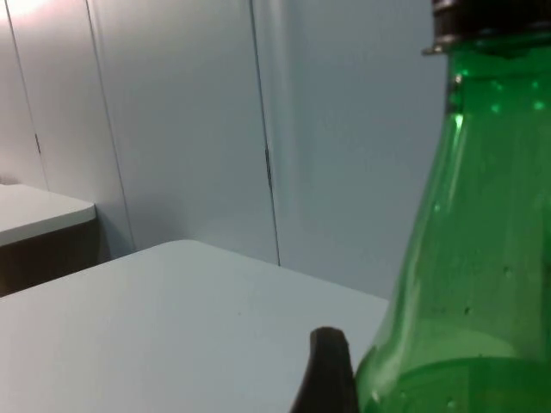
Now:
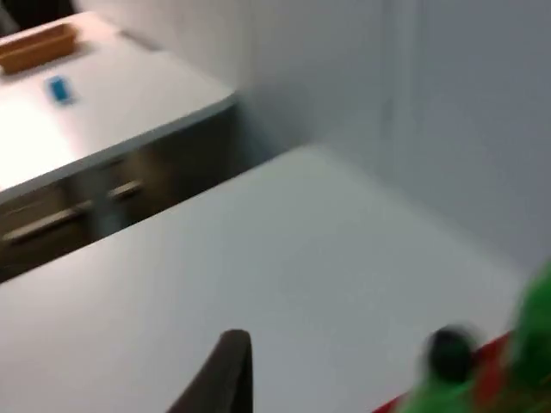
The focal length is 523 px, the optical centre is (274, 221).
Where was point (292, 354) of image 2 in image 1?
out of view
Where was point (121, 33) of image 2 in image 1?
out of view
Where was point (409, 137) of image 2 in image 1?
[284, 172]
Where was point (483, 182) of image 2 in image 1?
[384, 200]
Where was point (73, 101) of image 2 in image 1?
out of view
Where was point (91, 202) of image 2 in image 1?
out of view
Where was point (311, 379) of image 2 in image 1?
out of view
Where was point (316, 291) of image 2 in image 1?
[148, 379]
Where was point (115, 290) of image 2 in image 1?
out of view
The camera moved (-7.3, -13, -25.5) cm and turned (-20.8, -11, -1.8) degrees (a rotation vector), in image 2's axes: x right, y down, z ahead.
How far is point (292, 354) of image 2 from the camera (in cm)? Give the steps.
Match in image 1: out of view, so can't triangulate
Depth ~ 62.4 cm
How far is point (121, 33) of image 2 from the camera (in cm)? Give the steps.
Match in image 1: out of view, so can't triangulate
Depth ~ 173.8 cm
